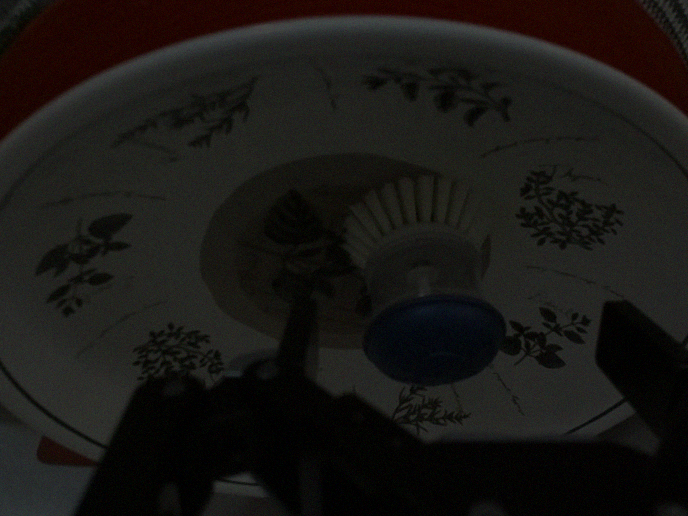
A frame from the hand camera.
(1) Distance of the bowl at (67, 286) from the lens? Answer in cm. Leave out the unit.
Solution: 24.4
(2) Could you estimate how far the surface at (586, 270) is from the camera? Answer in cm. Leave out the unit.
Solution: 25.9
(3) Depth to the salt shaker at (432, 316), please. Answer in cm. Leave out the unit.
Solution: 19.3
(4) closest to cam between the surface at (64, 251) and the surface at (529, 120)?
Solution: surface at (529, 120)
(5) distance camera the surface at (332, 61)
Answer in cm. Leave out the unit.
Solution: 15.1
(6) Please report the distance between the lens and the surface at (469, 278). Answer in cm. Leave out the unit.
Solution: 21.0
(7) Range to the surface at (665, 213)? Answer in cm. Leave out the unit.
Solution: 19.6
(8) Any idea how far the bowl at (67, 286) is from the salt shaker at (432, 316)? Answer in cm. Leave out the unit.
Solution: 16.7
